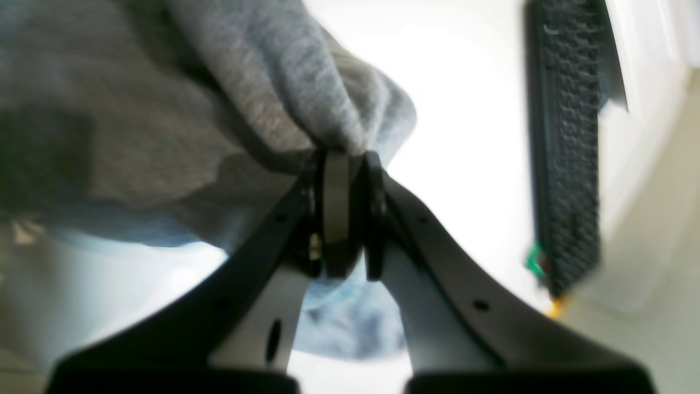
Of the keyboard at pixel (569, 154) and the table at pixel (465, 137), the one with the larger depth is the keyboard.
The camera's distance to pixel (584, 209) is greater than its distance to pixel (24, 307) by 28.0cm.
Of pixel (198, 248) and pixel (546, 181), the lower depth value goes to pixel (198, 248).
Measured from the camera, the closer of pixel (461, 65) and pixel (595, 55) is pixel (461, 65).
From the lens, pixel (151, 273) is about 19.3cm away.
